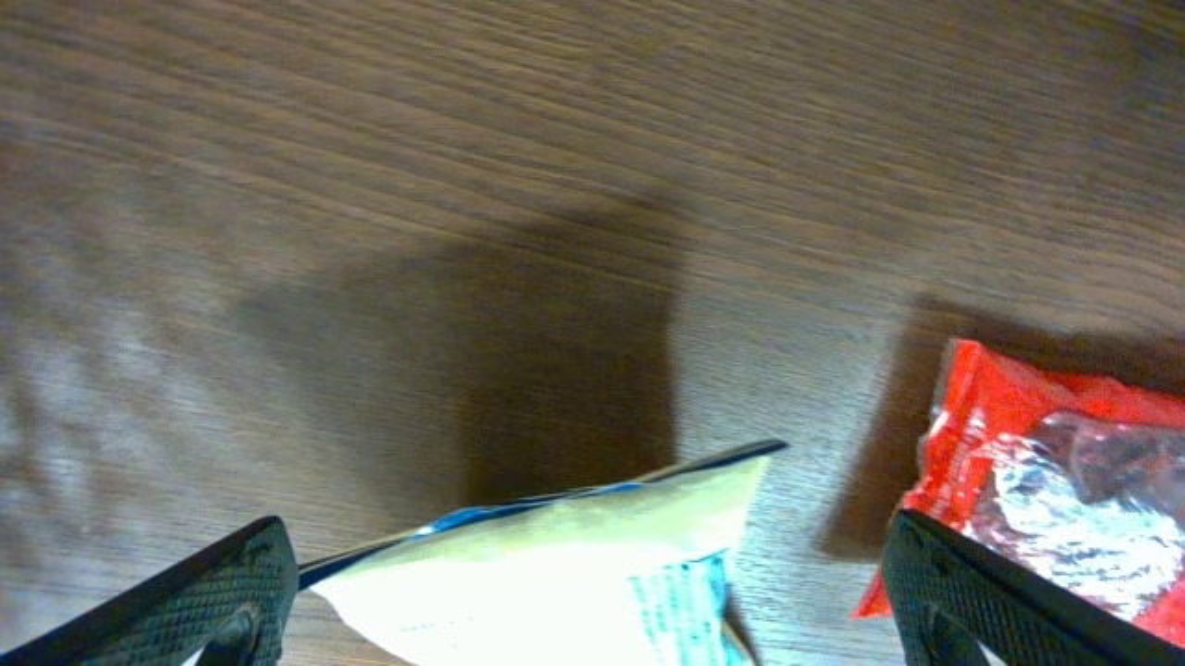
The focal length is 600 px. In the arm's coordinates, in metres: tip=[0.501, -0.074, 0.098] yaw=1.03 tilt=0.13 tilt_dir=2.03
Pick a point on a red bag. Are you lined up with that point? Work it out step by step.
Red bag: at (1050, 452)
Spot straight below the gripper: (569, 326)
Gap right in the image ≈ 0.151 m
Gap up in the image ≈ -0.033 m
Image right, in the arm's axes = (cos(yaw), sin(yaw)) = (cos(1.03), sin(1.03)) = (0.515, 0.857)
Image up, in the arm's axes = (-sin(yaw), cos(yaw)) = (-0.857, 0.515)
Move = gap right * image right + gap up * image up = 0.151 * (0.515, 0.857) + (-0.033) * (-0.857, 0.515) = (0.106, 0.112) m
New position = tip + move = (0.501, -0.074) + (0.106, 0.112) = (0.607, 0.038) m
Distance to move = sqrt(0.106^2 + 0.112^2) = 0.154 m
Lined up (within 0.02 m)? 0.154 >= 0.02, so no
